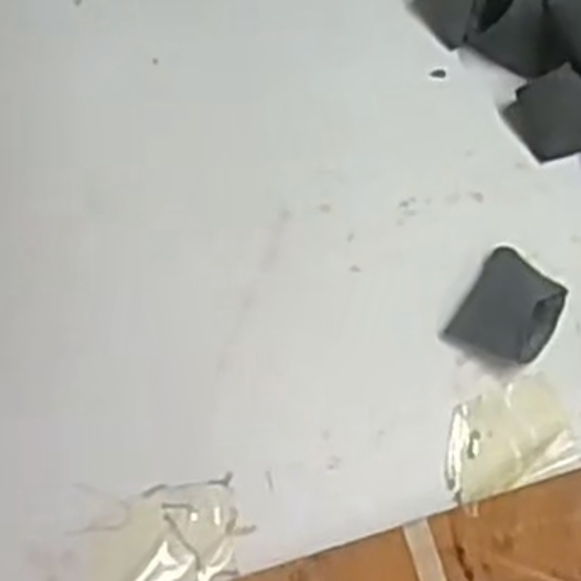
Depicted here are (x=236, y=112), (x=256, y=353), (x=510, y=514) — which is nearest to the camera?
(x=510, y=514)

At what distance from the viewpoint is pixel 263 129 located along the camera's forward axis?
1.696ft

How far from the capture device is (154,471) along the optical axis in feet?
1.489

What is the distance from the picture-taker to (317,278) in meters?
0.484

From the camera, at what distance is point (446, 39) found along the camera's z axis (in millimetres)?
528

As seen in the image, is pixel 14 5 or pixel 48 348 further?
pixel 14 5

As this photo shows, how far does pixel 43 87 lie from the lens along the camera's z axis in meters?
0.533

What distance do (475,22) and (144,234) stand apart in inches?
7.01

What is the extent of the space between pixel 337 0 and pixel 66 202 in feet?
0.528

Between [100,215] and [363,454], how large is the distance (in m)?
0.153

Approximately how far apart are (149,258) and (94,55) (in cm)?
11.3

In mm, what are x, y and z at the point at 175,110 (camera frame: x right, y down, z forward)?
(-52, -81, 524)

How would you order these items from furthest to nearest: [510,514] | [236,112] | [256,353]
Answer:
1. [236,112]
2. [256,353]
3. [510,514]

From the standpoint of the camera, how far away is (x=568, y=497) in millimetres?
425

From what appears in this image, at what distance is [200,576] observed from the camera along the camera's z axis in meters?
0.435

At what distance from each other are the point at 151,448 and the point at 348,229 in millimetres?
121

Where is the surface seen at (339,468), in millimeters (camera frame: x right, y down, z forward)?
(19, 68, 449)

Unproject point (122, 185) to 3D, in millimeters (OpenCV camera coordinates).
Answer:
(-72, -46, 508)

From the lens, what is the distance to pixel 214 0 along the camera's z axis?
0.553 m

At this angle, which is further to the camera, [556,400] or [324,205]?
[324,205]

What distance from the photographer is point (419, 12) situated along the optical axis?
53.6 cm

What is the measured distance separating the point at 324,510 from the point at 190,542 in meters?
0.051
